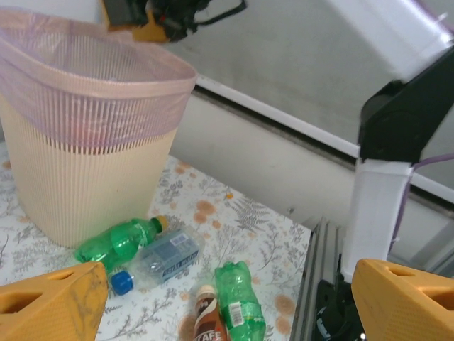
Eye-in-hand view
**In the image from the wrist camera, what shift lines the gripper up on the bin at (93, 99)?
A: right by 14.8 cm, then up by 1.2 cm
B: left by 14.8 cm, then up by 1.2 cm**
B

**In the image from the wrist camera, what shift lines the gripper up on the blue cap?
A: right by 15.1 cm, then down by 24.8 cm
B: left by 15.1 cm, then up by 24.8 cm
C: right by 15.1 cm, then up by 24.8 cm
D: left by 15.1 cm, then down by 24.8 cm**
D

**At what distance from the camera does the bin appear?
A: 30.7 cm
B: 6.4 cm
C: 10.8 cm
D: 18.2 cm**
A

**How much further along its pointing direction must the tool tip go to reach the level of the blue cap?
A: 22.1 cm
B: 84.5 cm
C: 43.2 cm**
A

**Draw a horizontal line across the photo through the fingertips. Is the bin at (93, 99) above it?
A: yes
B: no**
A

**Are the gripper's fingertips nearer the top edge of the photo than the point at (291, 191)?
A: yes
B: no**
B

